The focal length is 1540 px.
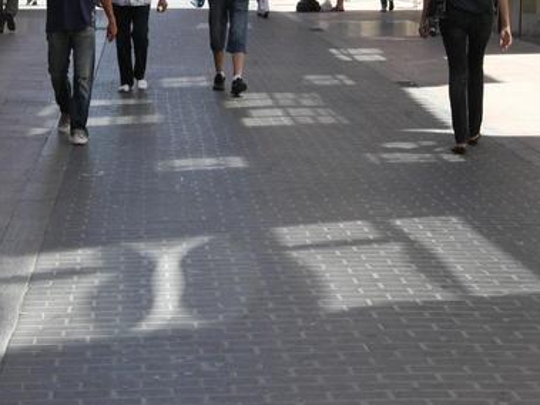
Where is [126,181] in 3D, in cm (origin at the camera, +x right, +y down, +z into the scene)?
(-91, -13, 977)

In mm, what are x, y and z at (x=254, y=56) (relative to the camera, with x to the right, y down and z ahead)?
(-196, -1803, 19067)

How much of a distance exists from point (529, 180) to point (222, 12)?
522cm

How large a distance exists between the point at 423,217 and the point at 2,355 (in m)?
3.44

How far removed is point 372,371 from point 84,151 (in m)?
5.69

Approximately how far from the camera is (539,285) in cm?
706

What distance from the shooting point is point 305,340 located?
6050 millimetres

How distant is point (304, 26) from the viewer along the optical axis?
988 inches

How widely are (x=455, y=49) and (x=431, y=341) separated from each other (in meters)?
5.22

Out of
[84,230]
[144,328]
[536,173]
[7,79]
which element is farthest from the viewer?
[7,79]

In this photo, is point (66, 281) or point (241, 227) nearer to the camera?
point (66, 281)

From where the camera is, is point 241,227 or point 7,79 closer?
point 241,227

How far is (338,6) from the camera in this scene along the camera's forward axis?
29657mm

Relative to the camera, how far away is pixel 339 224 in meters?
8.38

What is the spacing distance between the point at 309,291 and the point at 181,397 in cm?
164

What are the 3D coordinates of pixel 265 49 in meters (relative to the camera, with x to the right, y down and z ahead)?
(-0.06, -2.00, 20.22)

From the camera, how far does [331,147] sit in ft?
37.0

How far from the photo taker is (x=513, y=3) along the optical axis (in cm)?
2419

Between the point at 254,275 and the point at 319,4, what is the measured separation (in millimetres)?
24019

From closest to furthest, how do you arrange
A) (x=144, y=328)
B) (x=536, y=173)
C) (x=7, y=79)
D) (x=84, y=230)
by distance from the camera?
(x=144, y=328) → (x=84, y=230) → (x=536, y=173) → (x=7, y=79)

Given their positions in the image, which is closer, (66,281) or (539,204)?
(66,281)

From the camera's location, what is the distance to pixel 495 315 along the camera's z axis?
6492 mm

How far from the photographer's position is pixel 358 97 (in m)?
14.5
